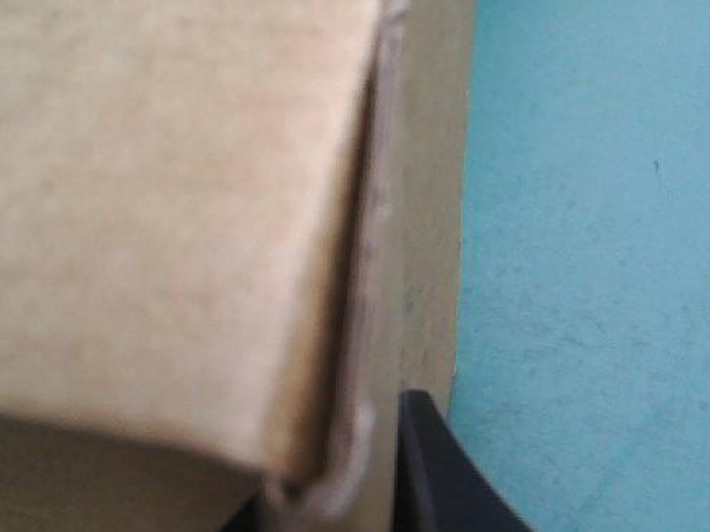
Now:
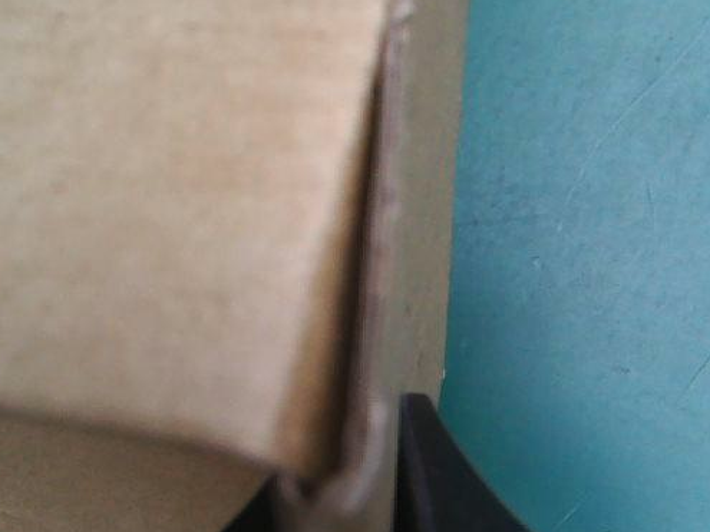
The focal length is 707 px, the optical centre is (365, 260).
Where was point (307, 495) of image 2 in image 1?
on the gripper
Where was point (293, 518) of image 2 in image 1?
on the gripper
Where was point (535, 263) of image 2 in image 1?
out of view
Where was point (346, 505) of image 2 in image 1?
on the gripper
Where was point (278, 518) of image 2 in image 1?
on the gripper
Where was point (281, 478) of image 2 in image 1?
on the gripper
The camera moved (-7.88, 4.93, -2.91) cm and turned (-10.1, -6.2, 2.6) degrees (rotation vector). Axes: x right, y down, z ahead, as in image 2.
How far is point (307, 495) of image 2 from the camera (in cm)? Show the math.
In image 1: it moves with the camera, so can't triangulate
Depth ≈ 8.6 cm
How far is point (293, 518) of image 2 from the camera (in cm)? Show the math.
In image 1: it moves with the camera, so can't triangulate
Depth ≈ 8.0 cm
